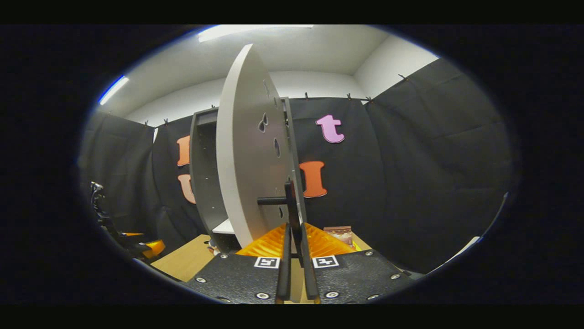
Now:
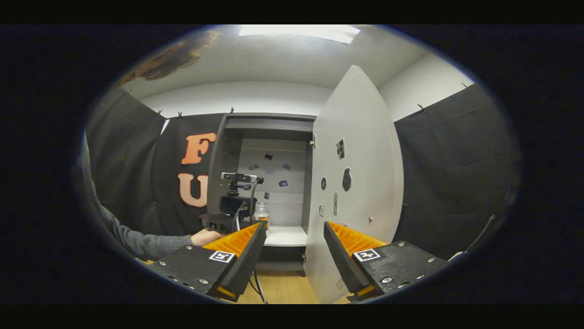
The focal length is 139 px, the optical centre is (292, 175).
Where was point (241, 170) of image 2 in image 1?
hidden
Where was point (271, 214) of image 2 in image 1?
hidden
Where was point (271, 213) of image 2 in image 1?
hidden
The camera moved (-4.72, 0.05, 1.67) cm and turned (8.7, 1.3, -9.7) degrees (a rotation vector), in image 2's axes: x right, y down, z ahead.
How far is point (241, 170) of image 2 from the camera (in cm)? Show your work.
Match in image 1: hidden, so can't triangulate
Depth by eye ≈ 78.0 cm
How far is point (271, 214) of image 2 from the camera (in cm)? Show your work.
Match in image 1: hidden, so can't triangulate
Depth by eye ≈ 79.9 cm
